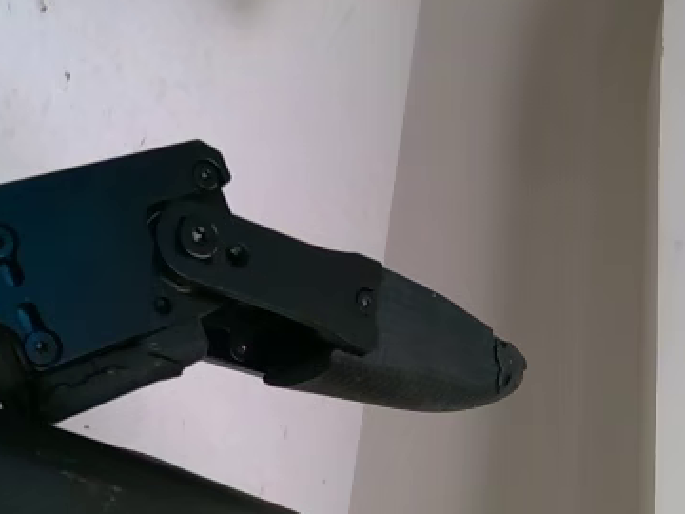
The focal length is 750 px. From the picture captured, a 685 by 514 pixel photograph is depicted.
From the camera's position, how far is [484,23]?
3.394 ft

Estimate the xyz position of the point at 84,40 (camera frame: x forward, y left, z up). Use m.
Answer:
(0.290, 0.101, 0.084)

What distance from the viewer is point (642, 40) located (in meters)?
1.017

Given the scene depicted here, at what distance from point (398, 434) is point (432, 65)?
0.468 meters

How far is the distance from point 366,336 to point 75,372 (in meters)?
0.041

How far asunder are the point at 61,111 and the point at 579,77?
867mm

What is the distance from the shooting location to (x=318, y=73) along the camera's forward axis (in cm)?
55.1

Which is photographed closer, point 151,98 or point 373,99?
point 151,98

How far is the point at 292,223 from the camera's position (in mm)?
510

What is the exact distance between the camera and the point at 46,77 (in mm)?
269

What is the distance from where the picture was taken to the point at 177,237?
89mm

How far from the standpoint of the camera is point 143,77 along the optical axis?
0.331m

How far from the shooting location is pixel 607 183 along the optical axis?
3.131 ft

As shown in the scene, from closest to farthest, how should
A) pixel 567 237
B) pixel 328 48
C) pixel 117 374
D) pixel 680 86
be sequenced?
pixel 117 374 < pixel 328 48 < pixel 680 86 < pixel 567 237

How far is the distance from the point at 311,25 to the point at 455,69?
51.8cm

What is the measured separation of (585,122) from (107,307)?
98.7cm

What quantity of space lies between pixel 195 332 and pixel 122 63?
25.4cm

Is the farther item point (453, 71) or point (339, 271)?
point (453, 71)

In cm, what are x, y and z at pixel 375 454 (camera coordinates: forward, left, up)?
(82.8, -3.6, -22.0)

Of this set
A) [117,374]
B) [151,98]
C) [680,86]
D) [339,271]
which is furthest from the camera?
[680,86]

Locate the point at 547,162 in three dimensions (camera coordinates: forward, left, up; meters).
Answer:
(0.987, -0.252, 0.115)

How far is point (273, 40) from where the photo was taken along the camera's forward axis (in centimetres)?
47.0
